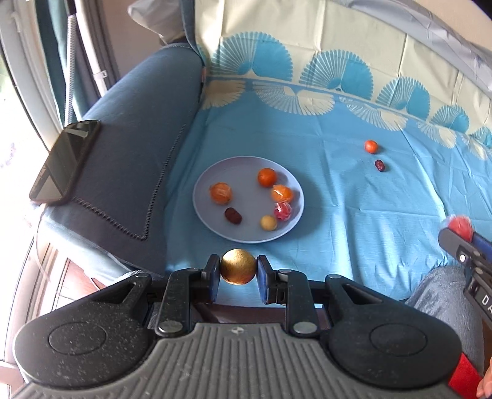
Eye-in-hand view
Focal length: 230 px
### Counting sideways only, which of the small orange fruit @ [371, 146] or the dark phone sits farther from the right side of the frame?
the dark phone

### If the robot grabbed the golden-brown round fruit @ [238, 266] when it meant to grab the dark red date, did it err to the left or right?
left

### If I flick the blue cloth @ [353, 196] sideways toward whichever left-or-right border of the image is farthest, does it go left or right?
left

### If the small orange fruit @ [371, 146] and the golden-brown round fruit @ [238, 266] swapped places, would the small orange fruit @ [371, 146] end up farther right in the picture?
no

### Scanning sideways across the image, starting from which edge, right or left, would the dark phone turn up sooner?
left

